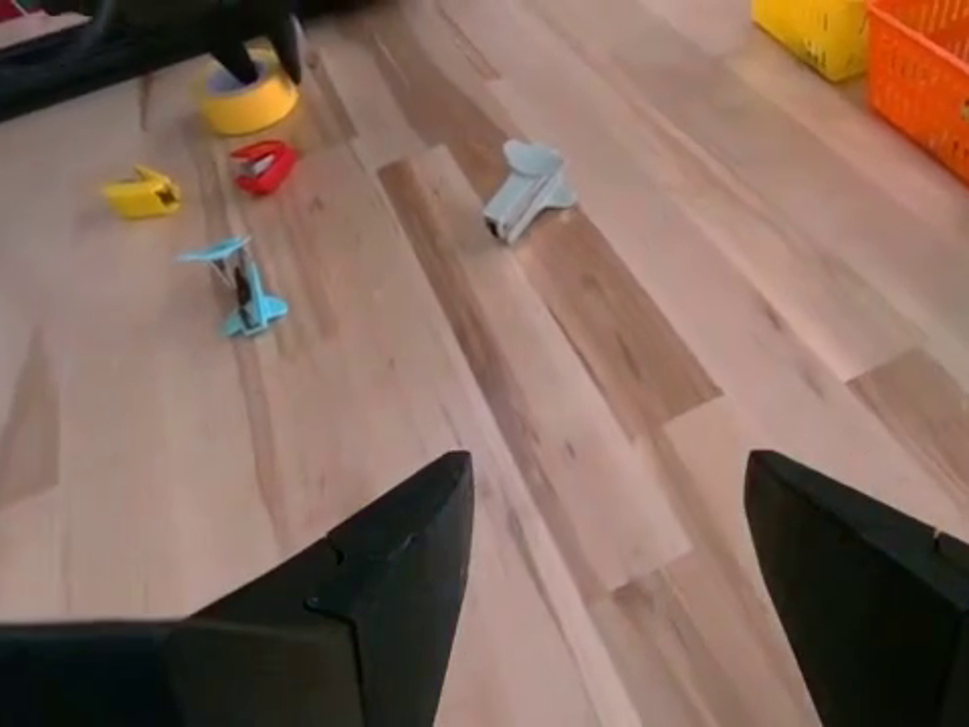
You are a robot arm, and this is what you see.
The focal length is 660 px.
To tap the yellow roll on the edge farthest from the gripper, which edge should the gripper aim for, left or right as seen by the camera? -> left
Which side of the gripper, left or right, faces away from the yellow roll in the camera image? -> right
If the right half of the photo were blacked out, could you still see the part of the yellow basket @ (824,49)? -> no
